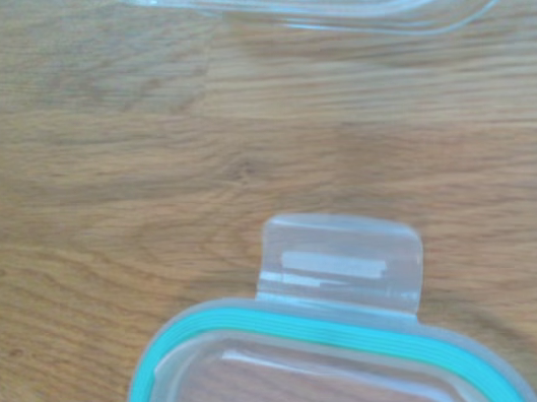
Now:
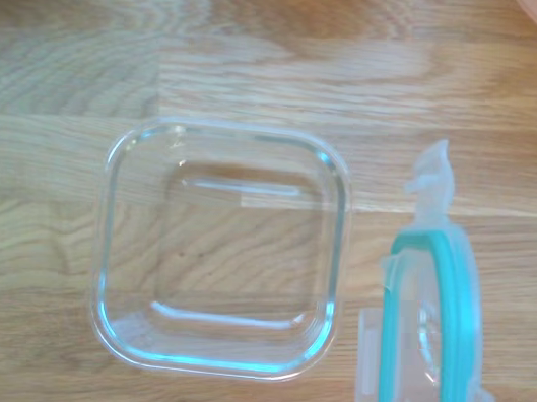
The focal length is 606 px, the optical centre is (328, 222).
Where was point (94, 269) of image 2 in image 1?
out of view
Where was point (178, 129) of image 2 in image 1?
out of view
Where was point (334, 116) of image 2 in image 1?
out of view
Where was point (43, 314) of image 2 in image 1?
[66, 18]
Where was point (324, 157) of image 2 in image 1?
out of view
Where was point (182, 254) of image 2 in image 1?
out of view
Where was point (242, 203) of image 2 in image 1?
out of view
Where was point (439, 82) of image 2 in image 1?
out of view
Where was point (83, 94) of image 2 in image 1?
out of view
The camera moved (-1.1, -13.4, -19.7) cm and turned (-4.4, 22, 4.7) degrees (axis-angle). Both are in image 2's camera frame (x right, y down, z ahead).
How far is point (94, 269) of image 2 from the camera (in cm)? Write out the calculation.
Same point in image 1: out of view, so can't triangulate
Depth by eye: about 36.5 cm
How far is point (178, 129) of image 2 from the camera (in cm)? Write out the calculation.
Same point in image 1: out of view, so can't triangulate
Depth by eye: about 36.5 cm
